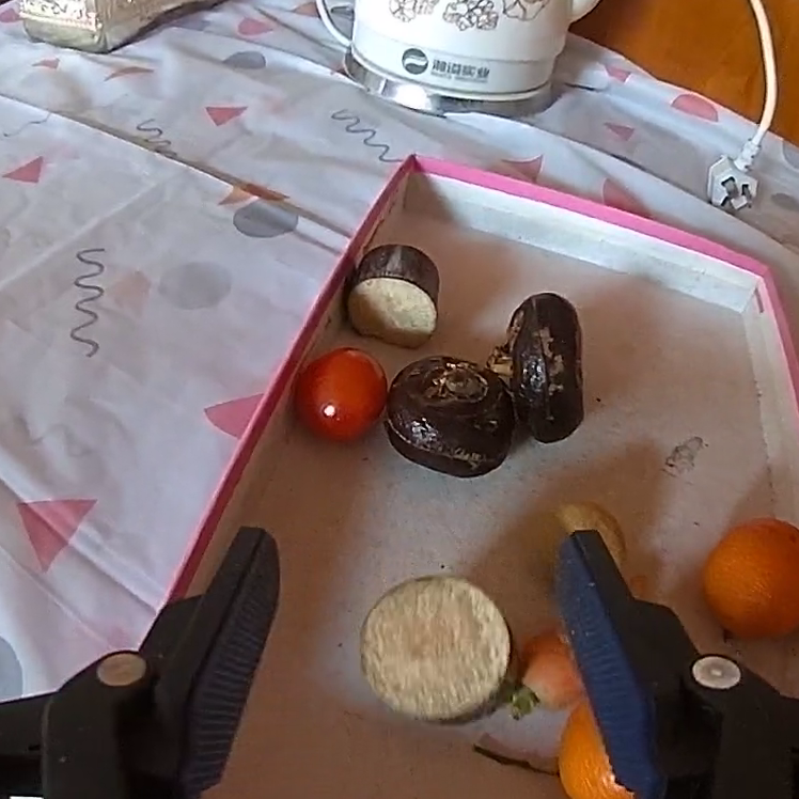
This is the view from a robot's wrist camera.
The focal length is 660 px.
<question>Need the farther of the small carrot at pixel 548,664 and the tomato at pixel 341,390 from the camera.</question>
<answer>the tomato</answer>
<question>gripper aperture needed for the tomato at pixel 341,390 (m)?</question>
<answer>0.030 meters</answer>
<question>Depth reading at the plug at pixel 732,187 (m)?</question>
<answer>0.378 meters</answer>
